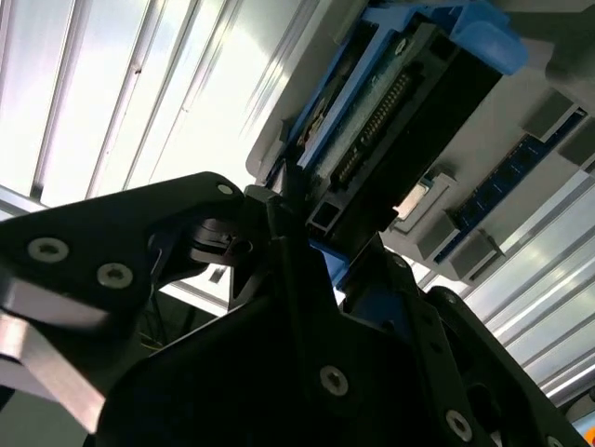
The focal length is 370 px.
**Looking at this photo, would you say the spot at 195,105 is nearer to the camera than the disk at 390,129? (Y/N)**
N.

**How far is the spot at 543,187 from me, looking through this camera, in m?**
0.267 meters.

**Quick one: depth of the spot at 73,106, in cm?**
25.6 centimeters.

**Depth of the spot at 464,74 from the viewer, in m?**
0.096 meters.

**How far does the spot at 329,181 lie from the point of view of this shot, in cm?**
11.7 centimeters.

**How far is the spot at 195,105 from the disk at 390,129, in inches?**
7.3 inches.

